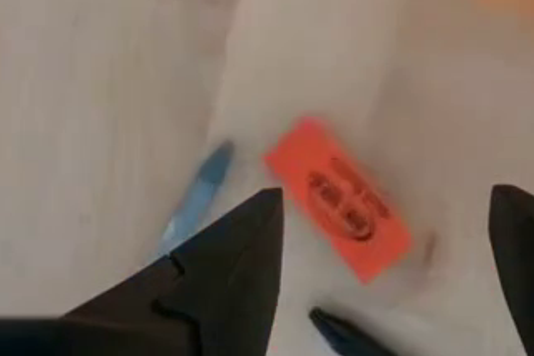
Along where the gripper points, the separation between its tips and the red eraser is 5 centimeters.
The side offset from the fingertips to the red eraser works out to 1 centimeter left.
